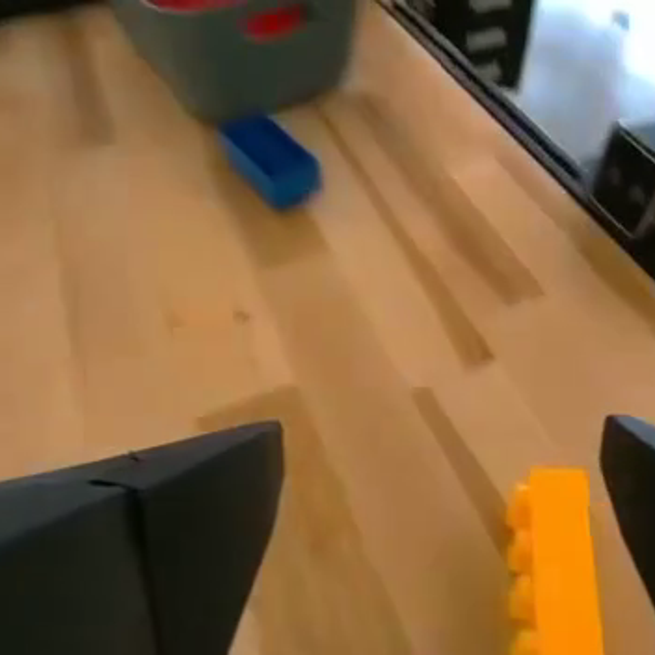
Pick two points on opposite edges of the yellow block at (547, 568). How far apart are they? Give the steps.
Actual size ≈ 2.6 cm
Opposite edges: (510, 569), (596, 568)
Size in the image = √((596 − 510)² + (569 − 568)²) = 86 px
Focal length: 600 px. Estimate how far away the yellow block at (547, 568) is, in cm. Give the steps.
Distance from the camera = focal length × actual size ÷ size in the image = 600 × 2.6 ÷ 86 = 18.1 cm
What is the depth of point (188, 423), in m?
0.255
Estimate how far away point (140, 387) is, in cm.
26.7
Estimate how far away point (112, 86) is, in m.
0.426
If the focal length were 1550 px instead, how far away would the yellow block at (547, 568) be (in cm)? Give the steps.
Distance from the camera = focal length × actual size ÷ size in the image = 1550 × 2.6 ÷ 86 = 46.9 cm
